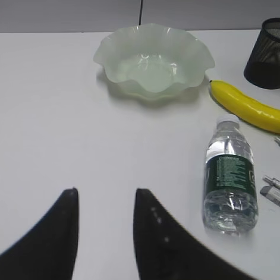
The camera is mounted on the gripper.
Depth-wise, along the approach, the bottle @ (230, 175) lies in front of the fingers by 19.9 cm.
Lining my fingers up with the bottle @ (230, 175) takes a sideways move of 14.6 cm right.
